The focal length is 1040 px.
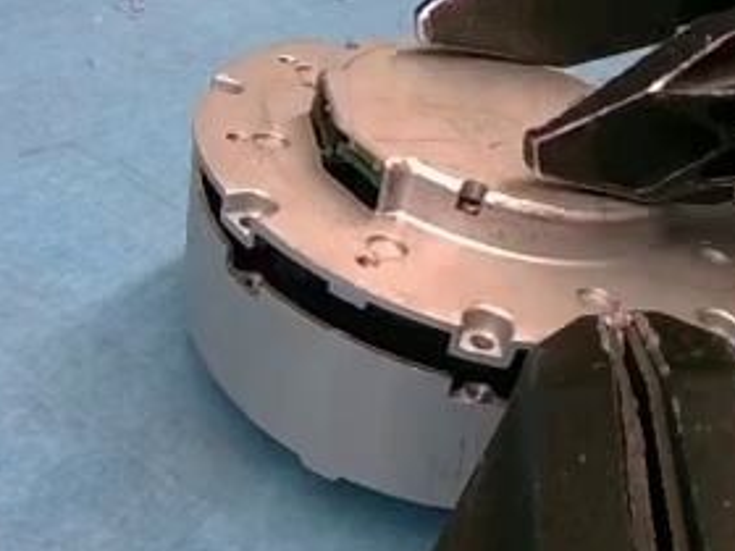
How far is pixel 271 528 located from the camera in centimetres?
14.9

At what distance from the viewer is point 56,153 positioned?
8.13 inches

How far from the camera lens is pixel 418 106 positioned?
153 mm

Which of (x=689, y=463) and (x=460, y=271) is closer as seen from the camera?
(x=689, y=463)

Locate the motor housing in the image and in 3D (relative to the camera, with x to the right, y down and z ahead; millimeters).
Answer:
[313, 358], at (-6, 11, 137)

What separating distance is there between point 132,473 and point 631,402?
92mm

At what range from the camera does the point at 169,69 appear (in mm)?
238

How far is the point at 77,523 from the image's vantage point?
0.146 m

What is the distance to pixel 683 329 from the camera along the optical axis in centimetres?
8.8

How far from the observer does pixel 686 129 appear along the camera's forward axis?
0.428 feet

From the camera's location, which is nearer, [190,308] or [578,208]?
[578,208]

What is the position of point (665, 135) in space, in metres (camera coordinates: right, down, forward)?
(0.039, -0.018, 0.131)

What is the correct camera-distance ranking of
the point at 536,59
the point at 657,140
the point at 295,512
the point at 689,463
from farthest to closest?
the point at 536,59 → the point at 295,512 → the point at 657,140 → the point at 689,463

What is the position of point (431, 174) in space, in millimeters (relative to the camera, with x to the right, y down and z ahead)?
(9, -13, 137)

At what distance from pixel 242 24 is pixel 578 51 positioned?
111 mm

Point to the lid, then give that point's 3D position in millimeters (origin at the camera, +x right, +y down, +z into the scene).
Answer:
(468, 163), at (14, -15, 140)

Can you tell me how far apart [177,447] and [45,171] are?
0.070 meters

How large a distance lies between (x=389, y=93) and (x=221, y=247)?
0.035 metres

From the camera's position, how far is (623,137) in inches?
5.19
